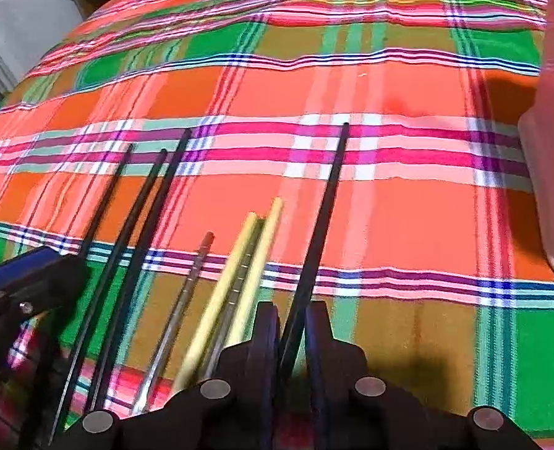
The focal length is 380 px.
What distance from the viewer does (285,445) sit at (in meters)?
0.104

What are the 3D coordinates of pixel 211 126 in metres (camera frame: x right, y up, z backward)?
(-0.035, 0.052, -0.197)

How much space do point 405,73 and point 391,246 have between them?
0.105 meters

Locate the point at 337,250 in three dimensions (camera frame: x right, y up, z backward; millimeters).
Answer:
(22, -9, -138)

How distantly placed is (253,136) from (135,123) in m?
0.084

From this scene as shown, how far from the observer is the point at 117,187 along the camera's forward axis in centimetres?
19.0

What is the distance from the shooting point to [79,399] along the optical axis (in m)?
0.128

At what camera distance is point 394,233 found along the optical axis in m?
0.136

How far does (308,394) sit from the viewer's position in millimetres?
112

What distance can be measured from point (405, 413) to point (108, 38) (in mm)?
405

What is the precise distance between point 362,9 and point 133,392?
0.264 m

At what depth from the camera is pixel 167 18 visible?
0.310 meters

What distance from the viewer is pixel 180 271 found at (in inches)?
5.95

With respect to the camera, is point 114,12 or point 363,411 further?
point 114,12

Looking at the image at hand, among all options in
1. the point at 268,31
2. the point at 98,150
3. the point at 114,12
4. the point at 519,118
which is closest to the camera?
the point at 519,118

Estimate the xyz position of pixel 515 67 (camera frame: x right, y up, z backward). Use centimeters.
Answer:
(13.4, 8.8, -17.0)

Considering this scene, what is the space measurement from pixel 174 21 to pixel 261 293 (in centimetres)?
28.2

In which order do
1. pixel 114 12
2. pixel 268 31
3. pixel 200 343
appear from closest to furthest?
pixel 200 343, pixel 268 31, pixel 114 12

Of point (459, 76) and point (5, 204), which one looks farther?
point (5, 204)

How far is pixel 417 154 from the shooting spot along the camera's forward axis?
154 mm

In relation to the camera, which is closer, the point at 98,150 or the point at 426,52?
the point at 426,52

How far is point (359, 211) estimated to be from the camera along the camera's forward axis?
0.477 ft

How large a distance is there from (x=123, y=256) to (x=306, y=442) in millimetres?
112
